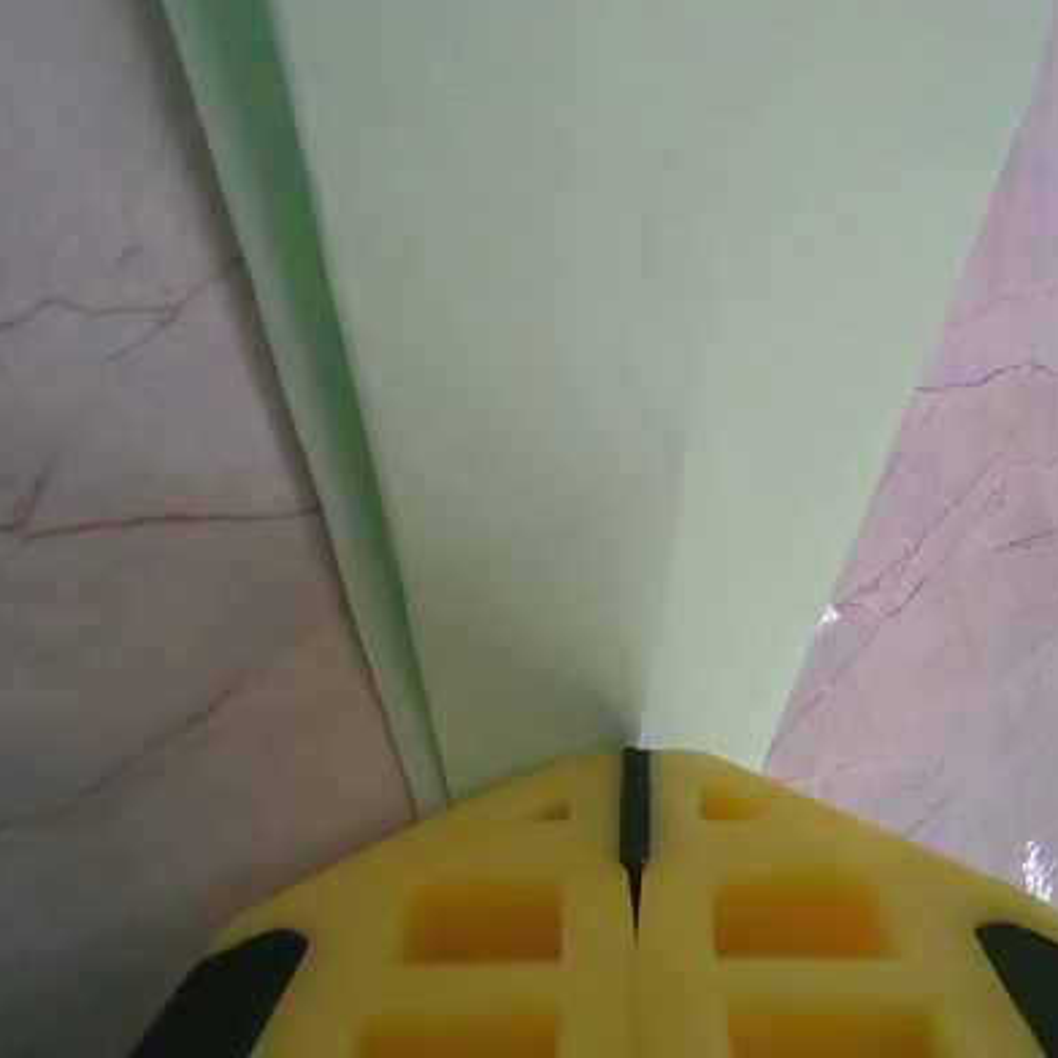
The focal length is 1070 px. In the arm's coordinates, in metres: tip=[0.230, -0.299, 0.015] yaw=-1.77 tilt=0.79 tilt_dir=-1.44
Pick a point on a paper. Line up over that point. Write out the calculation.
Paper: pixel (661, 44)
Spot straight below the gripper: (609, 798)
Gap right in the image: about 0.006 m
Gap up in the image: about 0.065 m
Image right, in the arm's axes = (cos(yaw), sin(yaw)) = (cos(-1.77), sin(-1.77)) = (-0.198, -0.980)
Image up, in the arm's axes = (-sin(yaw), cos(yaw)) = (0.980, -0.198)
Move = gap right * image right + gap up * image up = 0.006 * (-0.198, -0.980) + 0.065 * (0.980, -0.198) = (0.063, -0.019) m
New position = tip + move = (0.230, -0.299) + (0.063, -0.019) = (0.293, -0.318) m
Length of the move = sqrt(0.063^2 + (-0.019)^2) = 0.066 m
Lined up before the move (within 0.02 m)? 0.066 >= 0.02, so no
